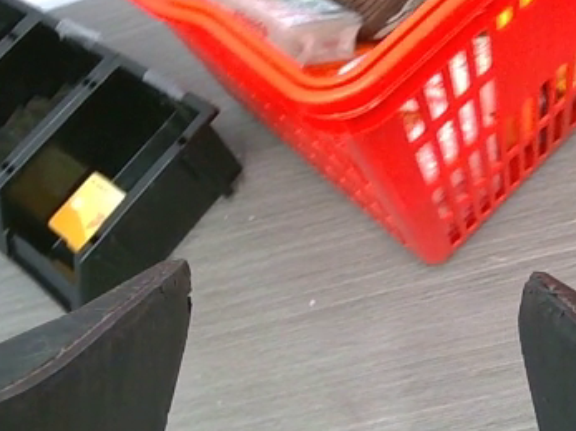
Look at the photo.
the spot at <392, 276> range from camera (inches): 17
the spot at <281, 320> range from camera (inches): 18
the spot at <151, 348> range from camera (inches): 5
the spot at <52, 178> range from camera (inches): 21
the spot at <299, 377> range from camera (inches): 17
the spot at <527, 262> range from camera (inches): 16
